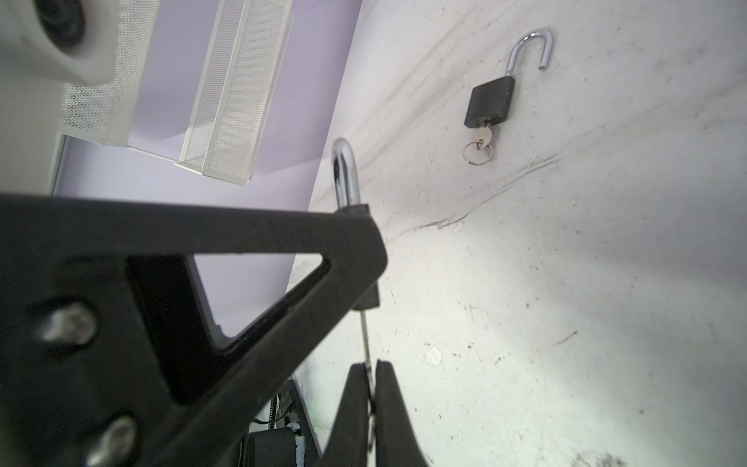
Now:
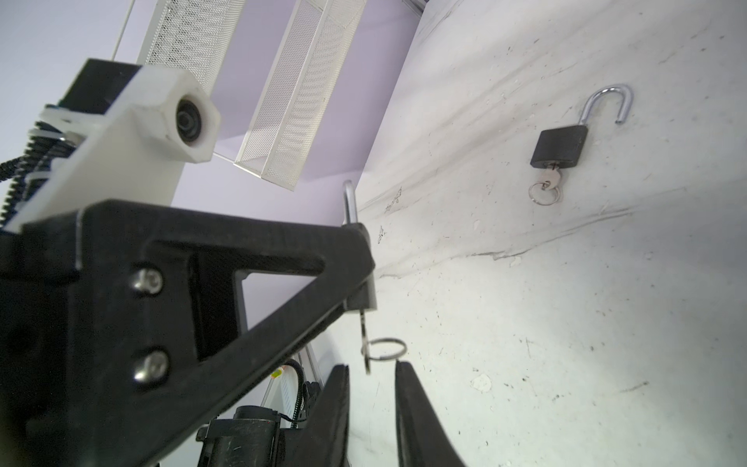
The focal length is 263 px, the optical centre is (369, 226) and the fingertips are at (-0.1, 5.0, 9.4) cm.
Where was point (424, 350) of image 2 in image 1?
[382, 332]
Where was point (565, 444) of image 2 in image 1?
[508, 406]
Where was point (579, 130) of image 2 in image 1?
[505, 81]
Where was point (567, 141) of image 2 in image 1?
[495, 94]
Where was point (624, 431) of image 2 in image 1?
[558, 384]
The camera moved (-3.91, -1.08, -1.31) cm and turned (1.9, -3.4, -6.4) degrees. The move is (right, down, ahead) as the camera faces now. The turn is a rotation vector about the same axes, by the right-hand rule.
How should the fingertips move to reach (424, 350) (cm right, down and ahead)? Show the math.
Match in image 1: (382, 332)
Lens distortion: small
With the camera's turn undone = (382, 332) rotated by (-1.9, 3.4, 6.4) degrees = (385, 344)
Shift in x = 385 - 424 = -39 px
Pixels from centre = 385 - 369 = 16 px
Depth = (focal length × move right - pixels from centre × move ahead) / shift = (263 × (-3.91) - 16 × (-1.31)) / (-39) = (-1028.33 - (-20.96)) / (-39) = -1007.37 / (-39) = 25.8 cm
Right of the camera ≈ 5.5 cm
Down from the camera ≈ 11.5 cm
From the fingertips = (right, down, depth) - fingertips = (5.5, 11.5, 25.8) - (-0.1, 5.0, 9.4) = (5.6, 6.5, 16.4) cm
Would the fingertips close on that exact spot? no
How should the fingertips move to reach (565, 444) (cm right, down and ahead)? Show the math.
Match in image 1: (508, 406)
Lens distortion: small
With the camera's turn undone = (508, 406) rotated by (-1.9, 3.4, 6.4) degrees = (509, 442)
Shift in x = 509 - 565 = -56 px
Pixels from centre = 509 - 369 = 140 px
Depth = (focal length × move right - pixels from centre × move ahead) / shift = (263 × (-3.91) - 140 × (-1.31)) / (-56) = (-1028.33 - (-183.4)) / (-56) = -844.93 / (-56) = 15.1 cm
Right of the camera ≈ 11.3 cm
Down from the camera ≈ 11.8 cm
From the fingertips = (right, down, depth) - fingertips = (11.3, 11.8, 15.1) - (-0.1, 5.0, 9.4) = (11.4, 6.8, 5.7) cm
Would the fingertips close on that exact spot? no
